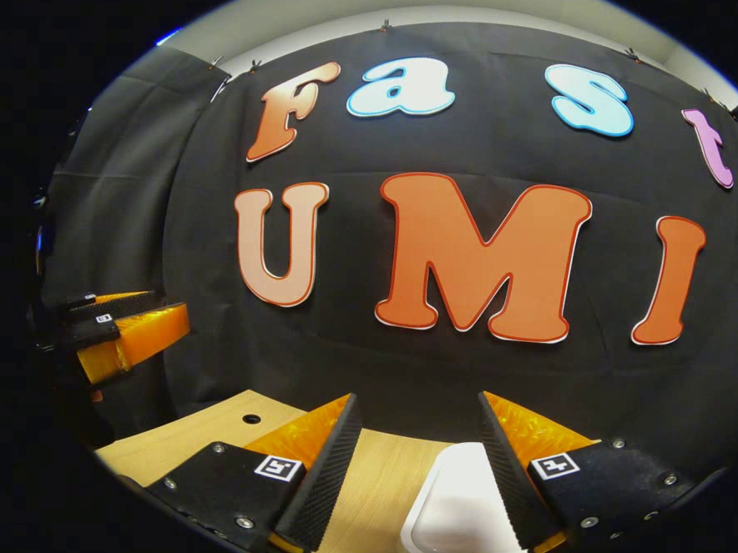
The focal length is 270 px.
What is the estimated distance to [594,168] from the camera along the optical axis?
28.7cm

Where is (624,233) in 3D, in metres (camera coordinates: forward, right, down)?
(0.284, 0.414, -0.089)

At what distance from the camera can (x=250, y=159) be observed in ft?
1.870

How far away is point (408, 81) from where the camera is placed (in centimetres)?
38.7

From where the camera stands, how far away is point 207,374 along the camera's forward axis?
2.085 ft

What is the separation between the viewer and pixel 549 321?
363 mm

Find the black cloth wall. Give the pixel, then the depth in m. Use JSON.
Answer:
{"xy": [463, 376], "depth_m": 0.444}

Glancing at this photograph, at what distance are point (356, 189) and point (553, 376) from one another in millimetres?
535

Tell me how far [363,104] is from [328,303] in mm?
459

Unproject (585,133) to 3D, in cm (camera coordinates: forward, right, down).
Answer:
(27.9, 35.3, -29.0)

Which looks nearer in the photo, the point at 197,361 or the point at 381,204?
the point at 381,204

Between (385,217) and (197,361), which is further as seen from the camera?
(197,361)

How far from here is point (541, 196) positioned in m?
0.336

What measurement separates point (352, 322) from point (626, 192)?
1.909 feet

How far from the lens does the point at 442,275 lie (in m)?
0.419

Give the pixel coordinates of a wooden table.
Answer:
(213, 434)

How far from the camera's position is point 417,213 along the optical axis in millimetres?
416

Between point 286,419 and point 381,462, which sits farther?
point 286,419

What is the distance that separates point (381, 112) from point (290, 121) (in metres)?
0.234
